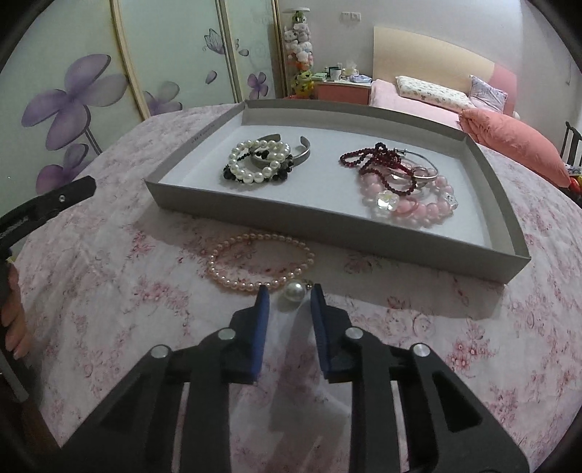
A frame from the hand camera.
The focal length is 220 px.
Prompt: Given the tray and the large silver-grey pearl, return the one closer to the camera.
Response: the large silver-grey pearl

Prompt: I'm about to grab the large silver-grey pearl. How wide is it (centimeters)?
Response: 1.3 centimetres

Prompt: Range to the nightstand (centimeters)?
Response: 152.2 centimetres

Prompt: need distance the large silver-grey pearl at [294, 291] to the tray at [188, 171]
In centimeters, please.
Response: 18.4 centimetres

